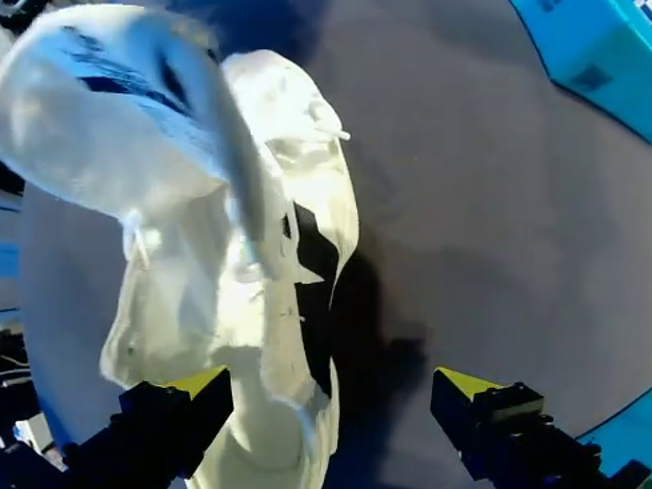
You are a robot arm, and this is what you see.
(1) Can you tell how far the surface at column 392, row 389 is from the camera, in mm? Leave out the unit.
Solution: 177
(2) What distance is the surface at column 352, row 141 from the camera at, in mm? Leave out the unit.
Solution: 191
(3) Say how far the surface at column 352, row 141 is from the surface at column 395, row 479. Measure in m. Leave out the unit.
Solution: 0.272
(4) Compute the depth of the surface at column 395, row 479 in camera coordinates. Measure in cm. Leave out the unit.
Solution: 16.9
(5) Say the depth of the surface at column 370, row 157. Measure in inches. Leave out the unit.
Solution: 7.5
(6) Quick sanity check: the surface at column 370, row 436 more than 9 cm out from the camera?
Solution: yep
